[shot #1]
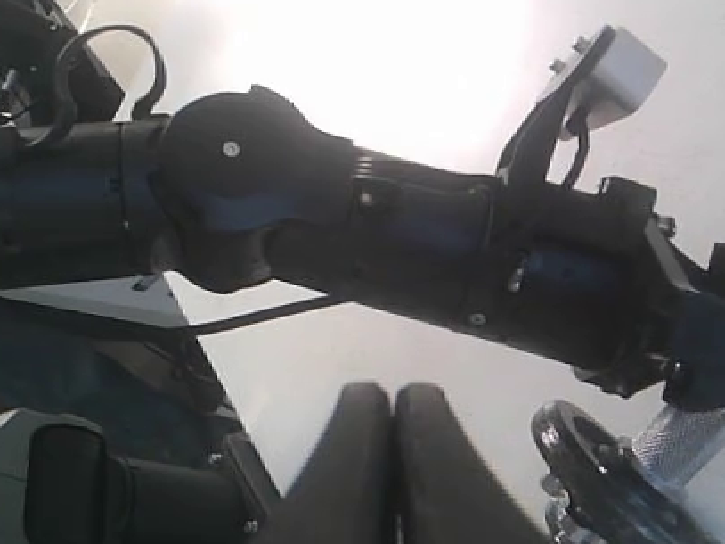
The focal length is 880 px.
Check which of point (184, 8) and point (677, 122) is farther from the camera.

point (184, 8)

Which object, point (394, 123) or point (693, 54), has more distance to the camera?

point (394, 123)

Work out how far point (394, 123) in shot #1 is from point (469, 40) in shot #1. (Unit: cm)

8

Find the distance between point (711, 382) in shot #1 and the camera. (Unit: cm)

28

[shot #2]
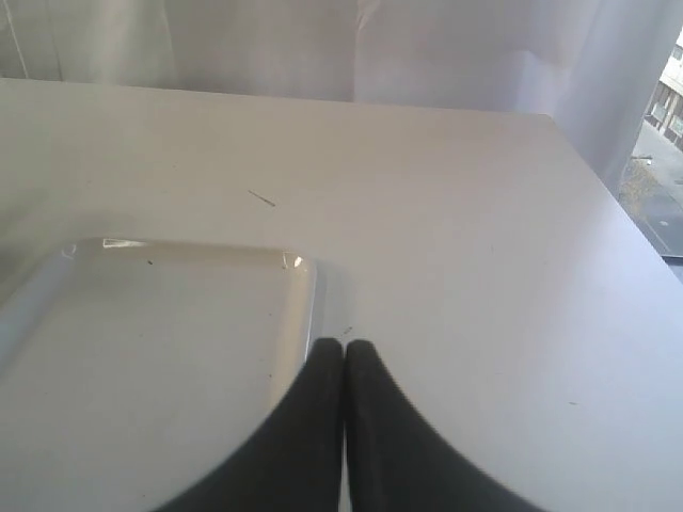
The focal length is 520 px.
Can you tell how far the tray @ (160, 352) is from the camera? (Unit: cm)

33

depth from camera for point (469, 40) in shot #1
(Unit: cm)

61

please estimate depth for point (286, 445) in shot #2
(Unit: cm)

7

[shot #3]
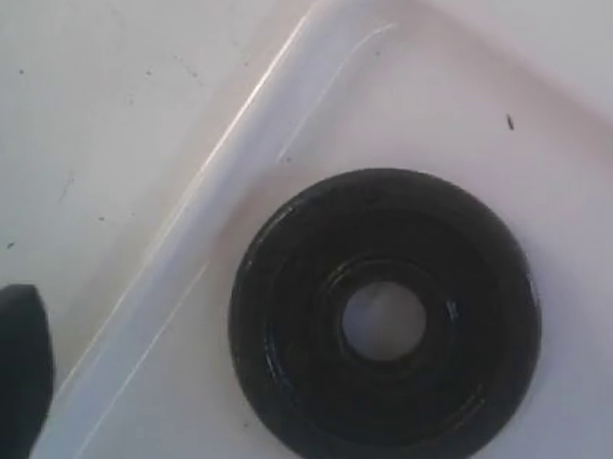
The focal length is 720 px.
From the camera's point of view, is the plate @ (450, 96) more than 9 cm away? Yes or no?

yes

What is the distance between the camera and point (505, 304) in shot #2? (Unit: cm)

39

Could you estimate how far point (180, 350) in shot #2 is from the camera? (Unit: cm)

33

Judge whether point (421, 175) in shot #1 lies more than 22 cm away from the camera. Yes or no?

yes

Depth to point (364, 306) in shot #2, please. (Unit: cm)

37

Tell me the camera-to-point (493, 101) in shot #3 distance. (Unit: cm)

22

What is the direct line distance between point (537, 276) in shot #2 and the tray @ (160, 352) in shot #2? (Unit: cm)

28

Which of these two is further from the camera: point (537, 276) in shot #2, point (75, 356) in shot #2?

point (537, 276) in shot #2

